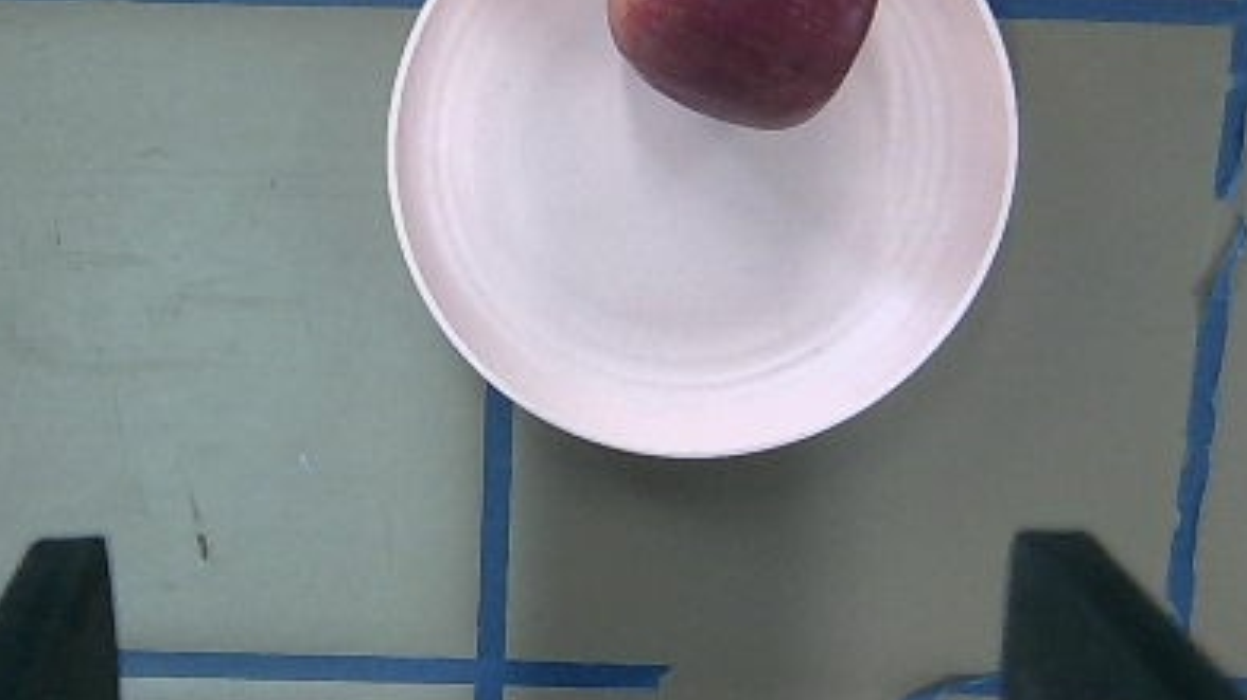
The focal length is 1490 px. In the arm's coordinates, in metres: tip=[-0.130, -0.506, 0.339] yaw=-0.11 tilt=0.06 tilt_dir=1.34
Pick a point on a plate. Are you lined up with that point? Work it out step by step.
Plate: pixel (688, 284)
Spot straight below the gripper: (501, 182)
Gap right in the image ≈ 0.061 m
Gap up in the image ≈ -0.035 m
Image right, in the arm's axes = (cos(yaw), sin(yaw)) = (cos(-0.11), sin(-0.11)) = (0.994, -0.110)
Image up, in the arm's axes = (-sin(yaw), cos(yaw)) = (0.110, 0.994)
Move = gap right × image right + gap up × image up = 0.061 × (0.994, -0.110) + (-0.035) × (0.110, 0.994) = (0.057, -0.042) m
New position = tip + move = (-0.130, -0.506) + (0.057, -0.042) = (-0.073, -0.548) m
Distance to move = √(0.057² + (-0.042)²) = 0.071 m
Lined up (within 0.02 m)? 0.071 ≥ 0.02, so no
